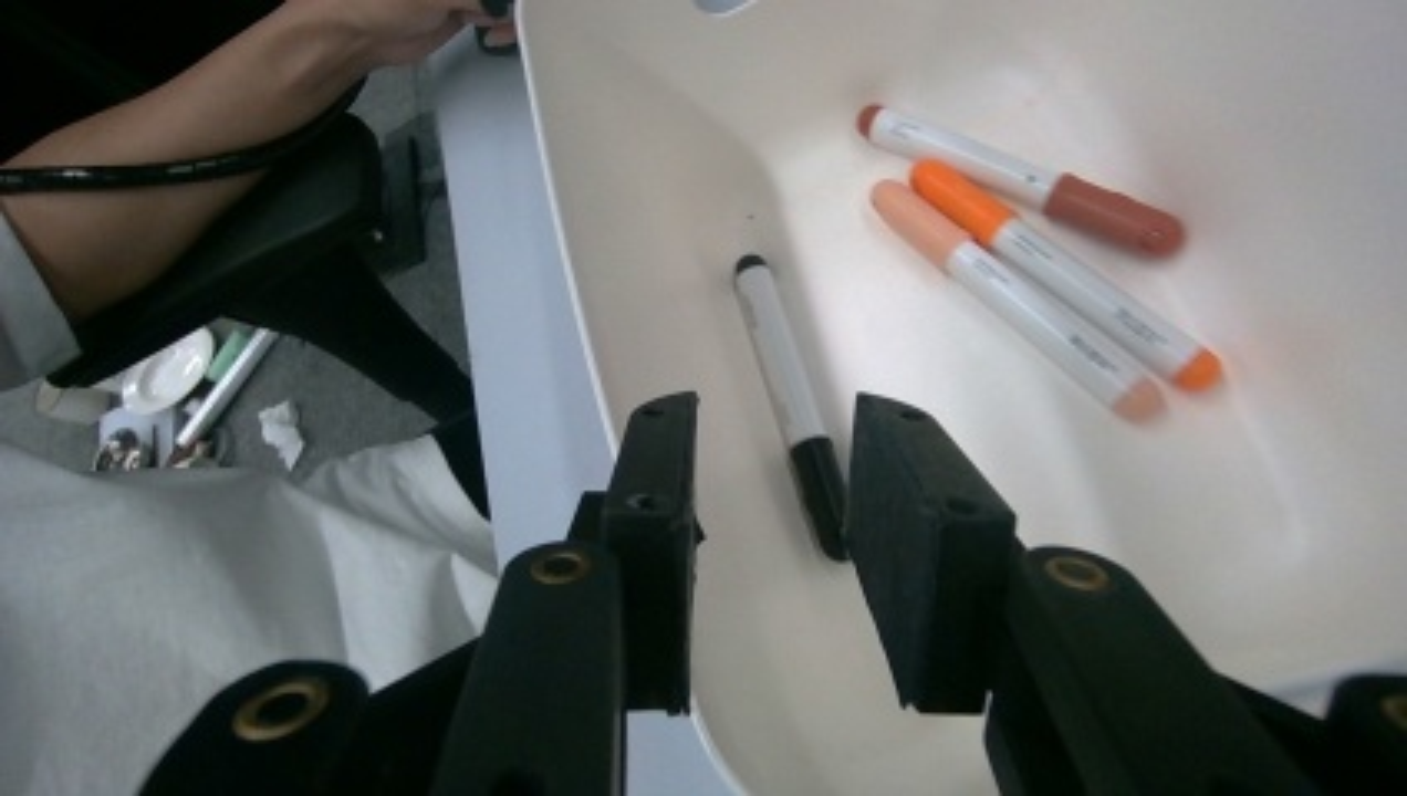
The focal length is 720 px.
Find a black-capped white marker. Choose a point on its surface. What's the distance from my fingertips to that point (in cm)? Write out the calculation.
Where the fingertips would meet: pixel (759, 439), depth: about 11.2 cm
Black-capped white marker: pixel (784, 376), depth: about 27.4 cm
Forward = object depth - fingertip depth = 27.4 - 11.2 = 16.2 cm
Right of the fingertips: about 2.2 cm
Down from the fingertips: about -1.5 cm
Straight-line distance = sqrt(forward^2 + right^2 + down^2) = sqrt(16.2^2 + 2.2^2 + (-1.5)^2) = 16.4 cm
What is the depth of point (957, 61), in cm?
29.4
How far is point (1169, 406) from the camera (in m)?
0.244
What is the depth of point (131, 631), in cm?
33.7
